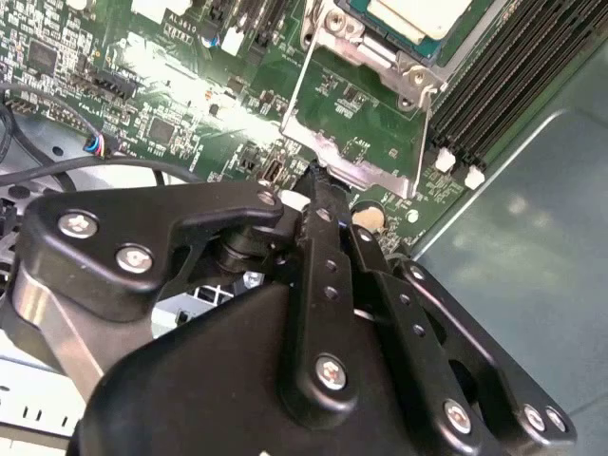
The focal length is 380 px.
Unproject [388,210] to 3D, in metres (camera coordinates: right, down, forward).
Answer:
(0.050, -0.009, 0.221)

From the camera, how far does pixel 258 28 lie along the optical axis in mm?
159

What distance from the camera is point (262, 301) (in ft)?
0.267

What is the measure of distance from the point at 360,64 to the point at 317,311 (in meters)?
0.135

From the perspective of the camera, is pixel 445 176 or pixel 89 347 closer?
pixel 89 347

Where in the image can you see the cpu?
[418, 11]

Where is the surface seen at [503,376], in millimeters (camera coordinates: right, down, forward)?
(50, 37, 93)

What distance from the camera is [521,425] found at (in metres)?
0.081

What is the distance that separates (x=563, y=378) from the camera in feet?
0.429

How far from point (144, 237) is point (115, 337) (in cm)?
2.0

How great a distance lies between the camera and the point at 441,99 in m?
0.183

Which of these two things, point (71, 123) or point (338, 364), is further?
point (71, 123)

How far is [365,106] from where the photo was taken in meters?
0.186

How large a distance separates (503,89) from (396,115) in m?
0.052

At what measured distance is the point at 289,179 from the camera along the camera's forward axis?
8.19 inches

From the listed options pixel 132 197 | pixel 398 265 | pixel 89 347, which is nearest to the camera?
pixel 89 347

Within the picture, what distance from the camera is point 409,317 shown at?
0.294ft

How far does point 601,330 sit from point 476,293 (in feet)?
0.190
